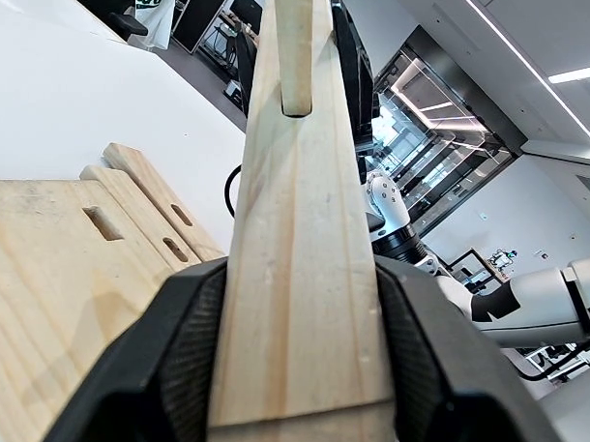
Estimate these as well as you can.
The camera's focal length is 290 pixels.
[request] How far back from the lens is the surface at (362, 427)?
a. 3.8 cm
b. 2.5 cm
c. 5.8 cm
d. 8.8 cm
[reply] c. 5.8 cm
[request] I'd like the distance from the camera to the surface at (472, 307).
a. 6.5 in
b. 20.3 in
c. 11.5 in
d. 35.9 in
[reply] c. 11.5 in
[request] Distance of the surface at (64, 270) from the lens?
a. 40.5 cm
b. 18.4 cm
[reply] b. 18.4 cm
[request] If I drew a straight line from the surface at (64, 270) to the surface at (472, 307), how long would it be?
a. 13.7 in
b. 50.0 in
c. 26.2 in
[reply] a. 13.7 in
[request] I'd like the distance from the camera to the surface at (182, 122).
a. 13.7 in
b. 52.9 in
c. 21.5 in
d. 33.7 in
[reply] c. 21.5 in
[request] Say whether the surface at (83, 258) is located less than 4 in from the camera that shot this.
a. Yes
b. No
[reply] b. No
